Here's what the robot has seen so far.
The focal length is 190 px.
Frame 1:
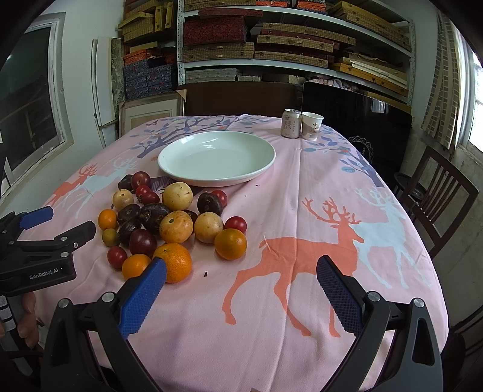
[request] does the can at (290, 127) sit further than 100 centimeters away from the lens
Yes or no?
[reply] No.
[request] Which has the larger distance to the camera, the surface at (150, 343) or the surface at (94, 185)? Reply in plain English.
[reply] The more distant is the surface at (94, 185).
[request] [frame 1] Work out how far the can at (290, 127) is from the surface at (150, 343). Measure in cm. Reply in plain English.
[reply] About 61.5 centimeters, straight-line.
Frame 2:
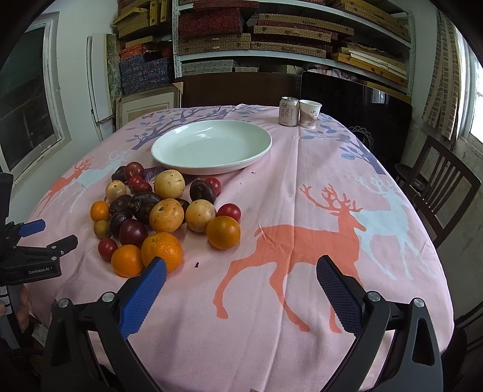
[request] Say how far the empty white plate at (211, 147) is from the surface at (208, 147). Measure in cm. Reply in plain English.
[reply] 0.8 centimeters or so.
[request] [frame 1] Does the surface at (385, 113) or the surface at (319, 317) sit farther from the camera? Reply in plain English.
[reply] The surface at (385, 113) lies farther out.
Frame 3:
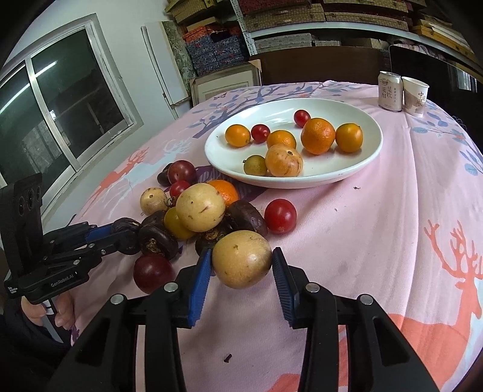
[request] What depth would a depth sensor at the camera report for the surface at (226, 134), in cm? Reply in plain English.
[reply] About 27.2 centimeters from the camera.
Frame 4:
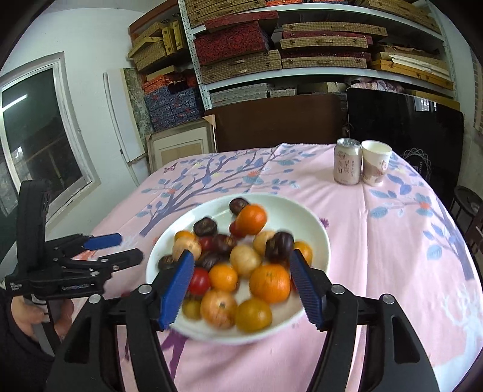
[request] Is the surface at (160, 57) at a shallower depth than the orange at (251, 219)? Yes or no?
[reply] No.
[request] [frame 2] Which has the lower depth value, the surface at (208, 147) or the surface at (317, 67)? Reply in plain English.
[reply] The surface at (208, 147), I think.
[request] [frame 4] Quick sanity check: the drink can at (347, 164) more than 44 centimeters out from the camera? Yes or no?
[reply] No.
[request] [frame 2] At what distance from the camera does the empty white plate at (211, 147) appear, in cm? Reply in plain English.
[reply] I'd estimate 39.6 centimeters.
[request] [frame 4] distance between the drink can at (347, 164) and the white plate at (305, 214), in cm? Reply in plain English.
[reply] They're about 17.0 centimeters apart.
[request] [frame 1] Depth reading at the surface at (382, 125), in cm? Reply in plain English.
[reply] The depth is 101.2 centimeters.
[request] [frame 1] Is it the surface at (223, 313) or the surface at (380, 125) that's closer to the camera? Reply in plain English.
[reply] I'd say the surface at (223, 313).
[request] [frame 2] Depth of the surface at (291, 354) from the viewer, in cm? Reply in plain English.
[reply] Roughly 11.7 centimeters from the viewpoint.
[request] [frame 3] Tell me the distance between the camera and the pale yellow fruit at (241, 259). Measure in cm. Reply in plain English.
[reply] I'd say 10.6 centimeters.
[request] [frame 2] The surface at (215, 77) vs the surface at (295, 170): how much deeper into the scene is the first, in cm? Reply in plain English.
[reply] The surface at (215, 77) is farther by 76.3 centimeters.
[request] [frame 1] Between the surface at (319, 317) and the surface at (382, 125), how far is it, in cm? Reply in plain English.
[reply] Straight line: 147.9 centimeters.
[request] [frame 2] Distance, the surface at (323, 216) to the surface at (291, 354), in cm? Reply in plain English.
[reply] ~18.4 centimeters
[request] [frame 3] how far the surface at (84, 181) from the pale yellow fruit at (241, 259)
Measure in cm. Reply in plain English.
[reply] ~131.1 centimeters
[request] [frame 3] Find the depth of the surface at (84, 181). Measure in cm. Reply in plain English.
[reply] Roughly 88.2 centimeters.
